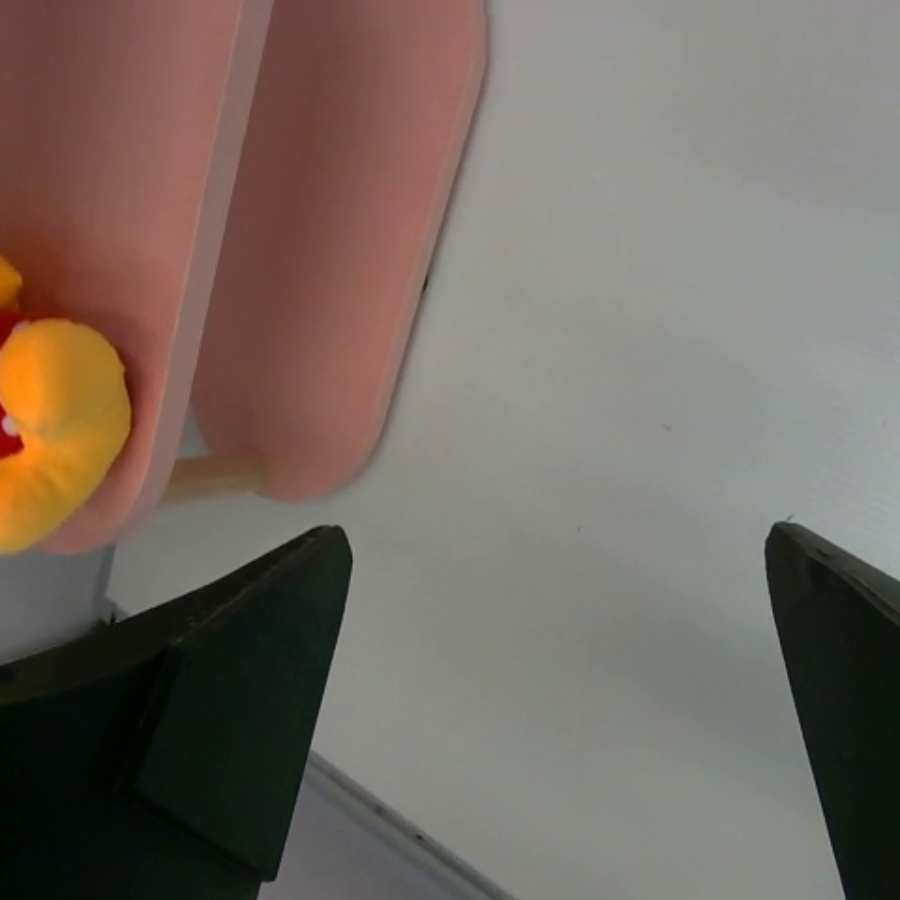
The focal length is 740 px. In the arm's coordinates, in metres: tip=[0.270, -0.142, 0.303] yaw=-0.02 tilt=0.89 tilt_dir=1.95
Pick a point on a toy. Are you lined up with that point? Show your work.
Toy: pixel (34, 392)
Spot straight below the gripper: (787, 452)
Gap right in the image ~ -0.246 m
Gap up in the image ~ 0.035 m
Image right, in the arm's axes = (cos(yaw), sin(yaw)) = (cos(-0.02), sin(-0.02)) = (1.000, -0.020)
Image up, in the arm's axes = (-sin(yaw), cos(yaw)) = (0.020, 1.000)
Move = gap right * image right + gap up * image up = -0.246 * (1.000, -0.020) + 0.035 * (0.020, 1.000) = (-0.245, 0.040) m
New position = tip + move = (0.270, -0.142) + (-0.245, 0.040) = (0.025, -0.102) m
Length of the move = sqrt((-0.245)**2 + 0.040**2) = 0.248 m
Lined up (within 0.02 m)? 0.248 >= 0.02, so no
